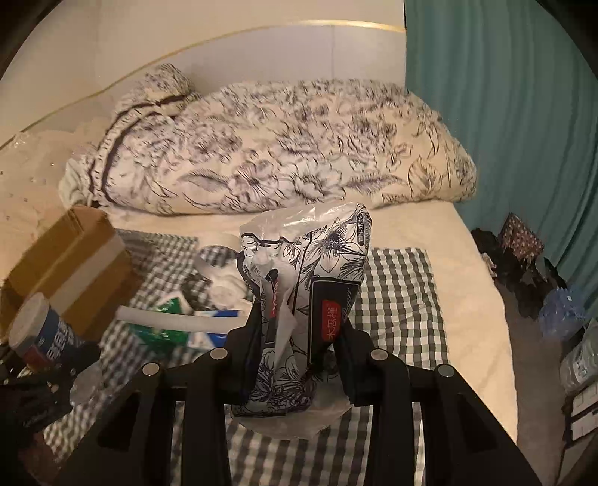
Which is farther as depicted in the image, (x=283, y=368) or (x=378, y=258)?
(x=378, y=258)

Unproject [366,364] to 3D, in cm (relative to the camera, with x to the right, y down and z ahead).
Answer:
(2.5, 4.1, 7.4)

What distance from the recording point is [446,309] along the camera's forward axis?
0.865 feet

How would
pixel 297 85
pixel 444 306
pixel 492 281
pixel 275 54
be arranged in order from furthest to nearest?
pixel 275 54
pixel 297 85
pixel 492 281
pixel 444 306

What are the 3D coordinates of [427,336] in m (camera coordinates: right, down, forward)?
(0.154, 0.101, 0.231)

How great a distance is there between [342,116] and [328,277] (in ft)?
1.663

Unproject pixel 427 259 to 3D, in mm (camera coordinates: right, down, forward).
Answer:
(203, 13, 325)

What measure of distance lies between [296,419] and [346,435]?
13.1 centimetres

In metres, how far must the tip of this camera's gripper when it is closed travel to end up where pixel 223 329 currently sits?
0.158

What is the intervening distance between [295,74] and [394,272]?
102.0 cm

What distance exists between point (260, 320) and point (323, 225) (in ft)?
0.167

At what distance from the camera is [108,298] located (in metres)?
0.267

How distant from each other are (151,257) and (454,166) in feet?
2.280

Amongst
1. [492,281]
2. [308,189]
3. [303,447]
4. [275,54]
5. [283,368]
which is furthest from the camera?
[275,54]

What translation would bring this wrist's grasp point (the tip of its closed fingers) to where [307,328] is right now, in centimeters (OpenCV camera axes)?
(0.3, -0.4, -3.6)

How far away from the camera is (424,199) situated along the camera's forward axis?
482 mm

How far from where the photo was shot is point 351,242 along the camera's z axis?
3.84 inches

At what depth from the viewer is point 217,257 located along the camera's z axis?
0.391 meters

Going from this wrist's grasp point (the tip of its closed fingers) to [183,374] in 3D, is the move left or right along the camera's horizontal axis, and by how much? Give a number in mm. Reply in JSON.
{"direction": "left", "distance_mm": 43}

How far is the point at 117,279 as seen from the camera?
0.285 meters

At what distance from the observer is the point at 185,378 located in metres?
0.066

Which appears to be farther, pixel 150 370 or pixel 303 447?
pixel 303 447

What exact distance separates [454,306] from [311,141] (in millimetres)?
409

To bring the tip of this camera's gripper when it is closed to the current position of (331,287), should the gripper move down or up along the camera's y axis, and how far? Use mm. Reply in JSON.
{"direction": "up", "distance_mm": 22}

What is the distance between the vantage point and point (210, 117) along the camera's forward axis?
491 mm

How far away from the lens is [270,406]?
0.280 ft
